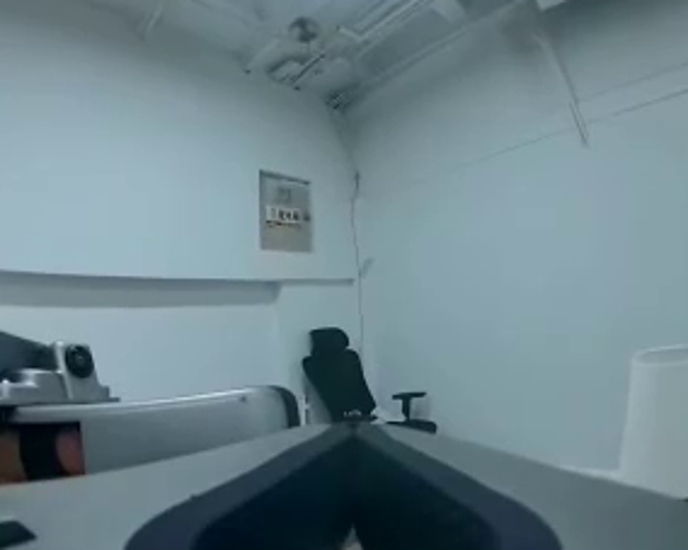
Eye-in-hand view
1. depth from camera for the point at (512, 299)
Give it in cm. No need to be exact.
198 cm
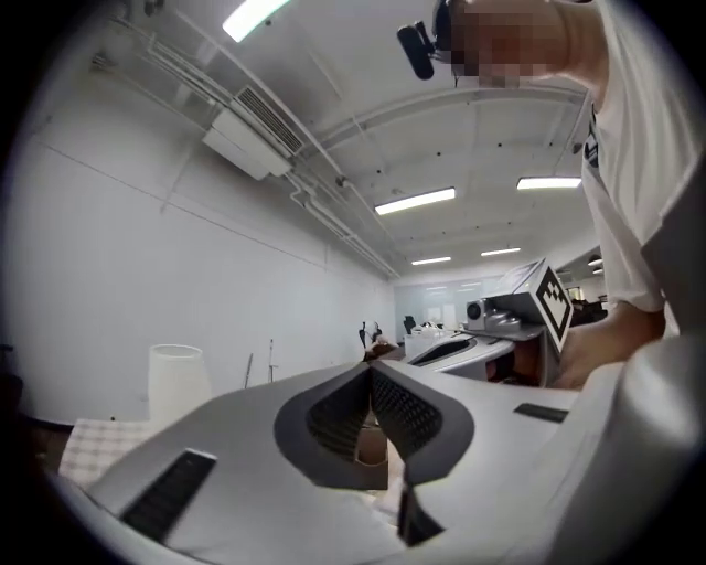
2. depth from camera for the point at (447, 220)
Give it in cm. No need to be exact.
323 cm
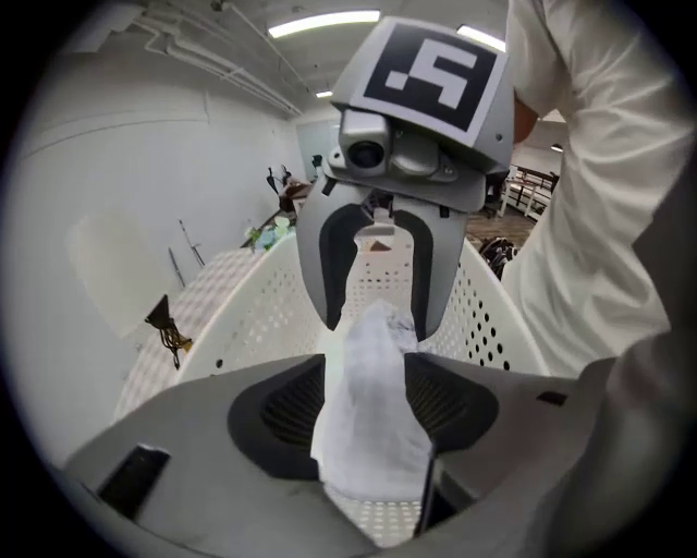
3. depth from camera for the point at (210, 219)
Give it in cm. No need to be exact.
165 cm
